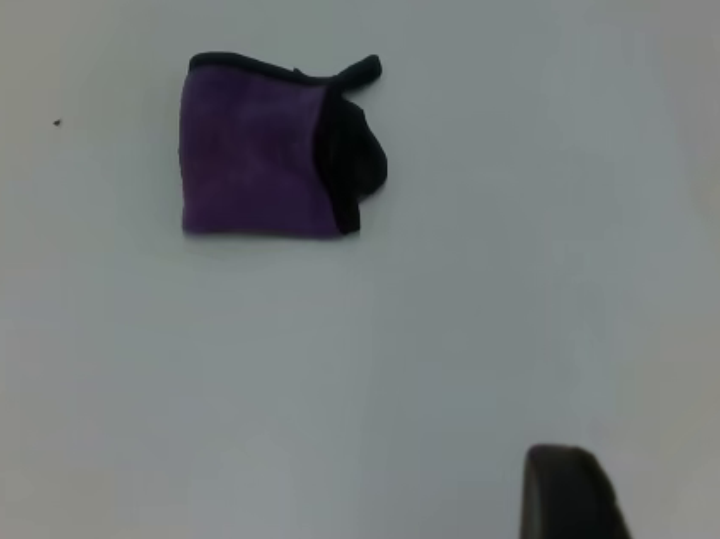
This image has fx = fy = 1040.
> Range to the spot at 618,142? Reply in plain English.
23.7 in or so.
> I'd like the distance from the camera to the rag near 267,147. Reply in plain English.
Estimated at 22.3 in.
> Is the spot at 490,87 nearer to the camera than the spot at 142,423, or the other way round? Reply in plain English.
I'd say the spot at 142,423.
